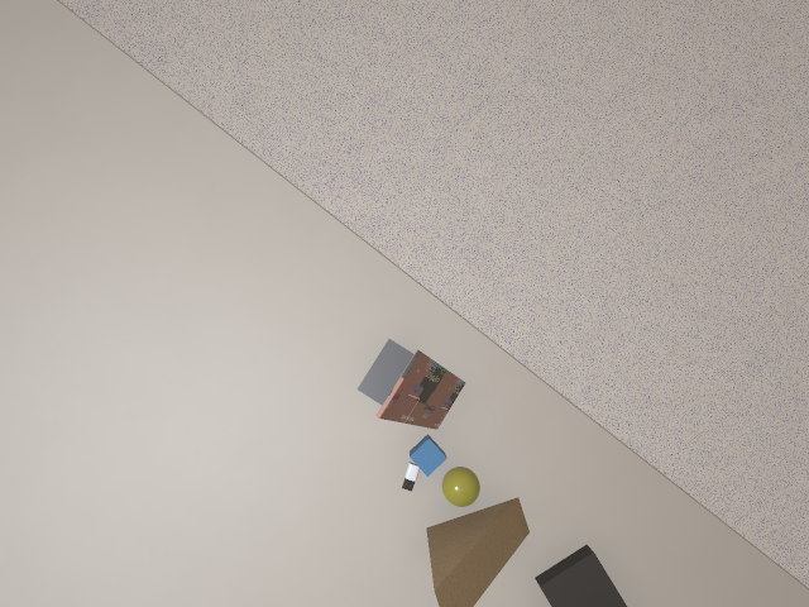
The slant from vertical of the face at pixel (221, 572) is 90 deg.
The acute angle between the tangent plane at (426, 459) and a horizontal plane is 0 deg.
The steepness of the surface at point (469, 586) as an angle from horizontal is 53 deg.
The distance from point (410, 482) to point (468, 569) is 126mm.
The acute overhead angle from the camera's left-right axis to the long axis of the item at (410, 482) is 71 deg.
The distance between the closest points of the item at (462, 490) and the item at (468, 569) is 17mm.
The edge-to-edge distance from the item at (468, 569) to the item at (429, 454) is 61mm.
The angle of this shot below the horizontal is 85 deg.
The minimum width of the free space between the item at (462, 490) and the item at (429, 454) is 13mm.
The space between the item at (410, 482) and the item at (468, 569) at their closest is 46mm.
